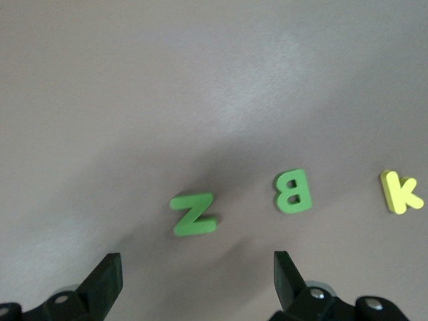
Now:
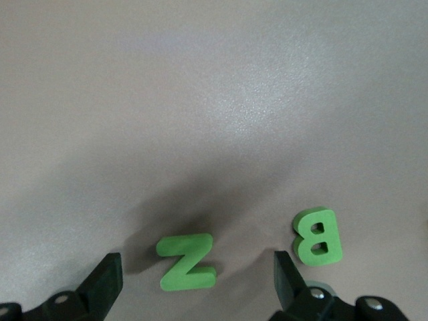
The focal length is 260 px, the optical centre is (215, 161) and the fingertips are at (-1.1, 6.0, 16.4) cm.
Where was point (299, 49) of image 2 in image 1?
[273, 47]
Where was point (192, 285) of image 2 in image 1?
[198, 231]
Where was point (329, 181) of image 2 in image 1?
[301, 149]
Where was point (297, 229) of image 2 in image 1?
[276, 185]
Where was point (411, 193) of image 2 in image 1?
[365, 155]
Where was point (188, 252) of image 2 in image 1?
[194, 205]
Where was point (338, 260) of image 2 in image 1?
[308, 208]
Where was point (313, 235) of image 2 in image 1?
[289, 189]
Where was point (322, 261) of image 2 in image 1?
[295, 209]
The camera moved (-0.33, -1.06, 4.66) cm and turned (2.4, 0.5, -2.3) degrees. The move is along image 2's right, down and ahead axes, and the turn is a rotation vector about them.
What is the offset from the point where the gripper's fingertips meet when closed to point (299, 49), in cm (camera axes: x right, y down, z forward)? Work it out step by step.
Same point in image 1: (273, 47)
Lens distortion: small
Corrected for the turn = (273, 47) rotated by (-2.4, -0.5, 2.3) degrees = (274, 62)
Parallax in x = 274 − 299 = -25 px
Pixels from centre = 274 − 215 = 59 px
Depth = (focal length × move right − pixels from centre × move ahead) ÷ parallax = (260 × (-0.33) − 59 × 4.66) ÷ (-25) = (-85.8 − 274.94) ÷ (-25) = -360.74 ÷ (-25) = 14.4 cm
Right of the camera = (x − centre x) × depth ÷ focal length = (299 − 215) × 14.4 ÷ 260 = 4.7 cm
Down from the camera = (y − centre y) × depth ÷ focal length = (49 − 161) × 14.4 ÷ 260 = -6.2 cm
Offset = (right, down, depth) − fingertips = (4.7, -6.2, 14.4) − (-1.1, 6.0, 16.4) = (5.8, -12.2, -2.0) cm
Would the fingertips close on that exact spot? no
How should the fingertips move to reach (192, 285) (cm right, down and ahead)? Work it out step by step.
Same point in image 1: (198, 231)
Lens distortion: small
Corrected for the turn = (198, 231) rotated by (-2.4, -0.5, 2.3) degrees = (192, 242)
Parallax in y = 242 − 285 = -43 px
Pixels from centre = 242 − 161 = 81 px
Depth = (focal length × move down − pixels from centre × move ahead) ÷ parallax = (260 × (-1.06) − 81 × 4.66) ÷ (-43) = (-275.6 − 377.46) ÷ (-43) = -653.06 ÷ (-43) = 15.2 cm
Right of the camera = (x − centre x) × depth ÷ focal length = (192 − 215) × 15.2 ÷ 260 = -1.3 cm
Down from the camera = (y − centre y) × depth ÷ focal length = (285 − 161) × 15.2 ÷ 260 = 7.2 cm
Offset = (right, down, depth) − fingertips = (-1.3, 7.2, 15.2) − (-1.1, 6.0, 16.4) = (-0.2, 1.2, -1.2) cm
Would the fingertips close on that exact spot? maybe
